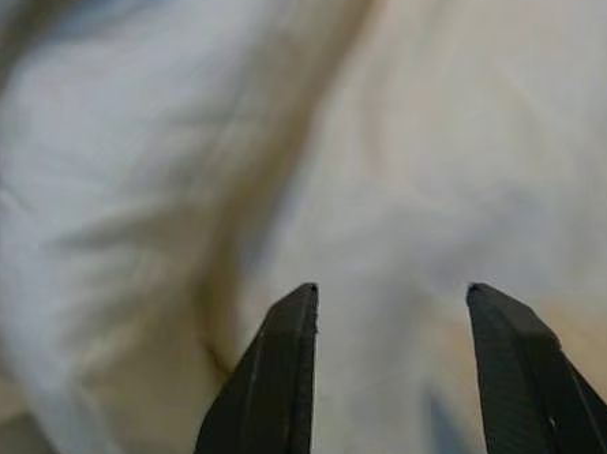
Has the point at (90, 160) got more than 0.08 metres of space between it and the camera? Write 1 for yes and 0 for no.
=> 1
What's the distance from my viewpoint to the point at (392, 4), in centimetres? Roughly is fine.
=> It's 19 centimetres away.
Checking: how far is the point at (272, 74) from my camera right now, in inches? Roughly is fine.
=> 7 inches.
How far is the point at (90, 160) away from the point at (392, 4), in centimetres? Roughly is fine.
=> Roughly 11 centimetres in a straight line.
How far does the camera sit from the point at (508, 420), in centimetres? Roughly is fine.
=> Roughly 9 centimetres.
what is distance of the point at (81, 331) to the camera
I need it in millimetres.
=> The camera is 153 millimetres from the point at (81, 331).
